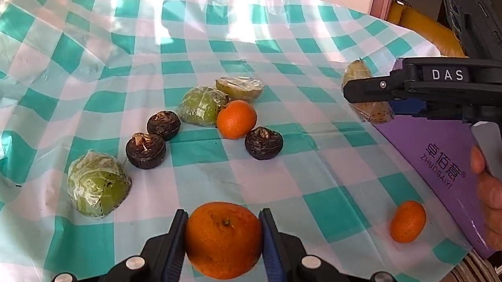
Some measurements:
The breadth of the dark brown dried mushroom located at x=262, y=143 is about 0.039 m.
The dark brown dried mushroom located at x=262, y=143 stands 0.024 m high.
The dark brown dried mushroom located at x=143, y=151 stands 0.025 m high.
